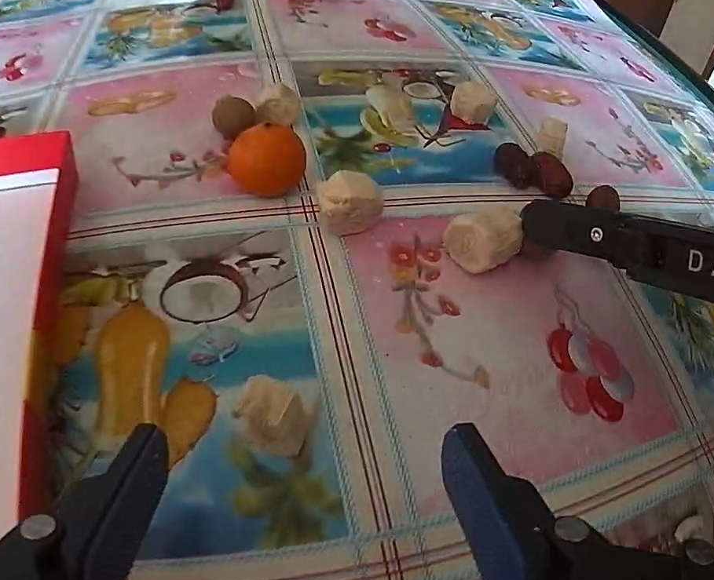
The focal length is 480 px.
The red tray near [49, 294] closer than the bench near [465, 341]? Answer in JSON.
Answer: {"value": true}
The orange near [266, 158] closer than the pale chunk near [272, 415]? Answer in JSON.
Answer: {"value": false}
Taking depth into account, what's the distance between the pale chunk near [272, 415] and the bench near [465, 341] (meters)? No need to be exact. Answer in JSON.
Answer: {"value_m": 0.08}
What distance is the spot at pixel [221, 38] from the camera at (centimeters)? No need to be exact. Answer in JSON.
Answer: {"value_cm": 31}
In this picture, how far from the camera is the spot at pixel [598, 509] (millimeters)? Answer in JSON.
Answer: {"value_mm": 144}
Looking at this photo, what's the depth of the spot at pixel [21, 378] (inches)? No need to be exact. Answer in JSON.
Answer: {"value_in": 5}
